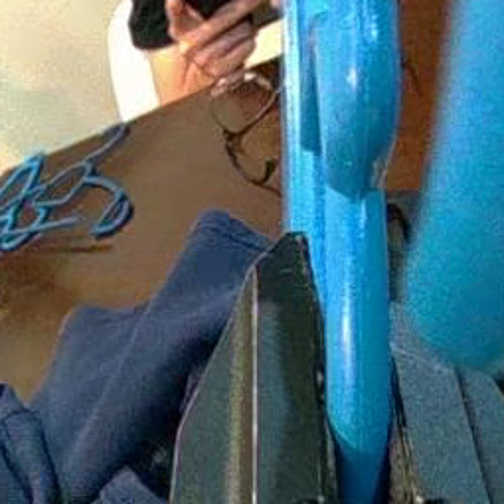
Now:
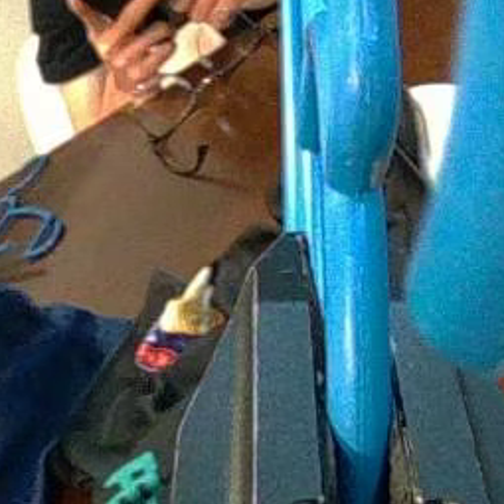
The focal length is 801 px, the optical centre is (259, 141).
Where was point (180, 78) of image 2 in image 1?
[260, 75]
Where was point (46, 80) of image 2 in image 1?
[136, 44]
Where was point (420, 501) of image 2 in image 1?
on the gripper
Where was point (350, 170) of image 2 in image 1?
on the gripper
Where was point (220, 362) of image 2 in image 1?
on the gripper
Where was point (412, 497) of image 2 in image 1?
on the gripper
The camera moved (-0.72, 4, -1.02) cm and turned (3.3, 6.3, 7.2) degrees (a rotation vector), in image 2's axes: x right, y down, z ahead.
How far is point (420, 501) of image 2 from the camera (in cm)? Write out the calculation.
Same point in image 1: it moves with the camera, so can't triangulate
Depth ≈ 6.6 cm
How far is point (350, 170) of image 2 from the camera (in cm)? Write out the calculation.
Same point in image 1: it moves with the camera, so can't triangulate
Depth ≈ 7.1 cm
